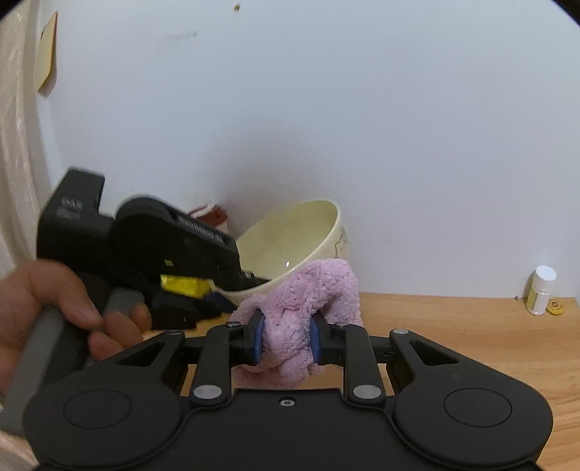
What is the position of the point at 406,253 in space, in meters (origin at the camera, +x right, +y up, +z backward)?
(0.225, -0.001, -0.455)

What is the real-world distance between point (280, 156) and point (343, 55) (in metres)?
0.22

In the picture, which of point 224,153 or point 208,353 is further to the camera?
point 224,153

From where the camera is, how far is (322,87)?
37.7 cm

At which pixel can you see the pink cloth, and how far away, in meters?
[304, 290], 0.125 meters

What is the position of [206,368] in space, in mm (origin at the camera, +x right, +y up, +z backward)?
(-21, -32, -68)

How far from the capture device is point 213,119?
49.3cm

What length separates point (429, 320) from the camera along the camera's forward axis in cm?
34.7

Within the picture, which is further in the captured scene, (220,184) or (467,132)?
(220,184)

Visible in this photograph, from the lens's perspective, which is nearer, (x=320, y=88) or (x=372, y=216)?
(x=320, y=88)

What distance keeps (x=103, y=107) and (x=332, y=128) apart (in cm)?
70.1

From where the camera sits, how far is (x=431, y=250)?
0.43 metres

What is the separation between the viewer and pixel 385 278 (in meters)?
0.50

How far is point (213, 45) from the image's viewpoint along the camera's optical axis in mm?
401

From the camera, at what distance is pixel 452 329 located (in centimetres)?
31.8

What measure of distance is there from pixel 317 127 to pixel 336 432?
0.45 metres

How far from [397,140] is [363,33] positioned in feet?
0.60

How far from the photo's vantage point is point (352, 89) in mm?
359
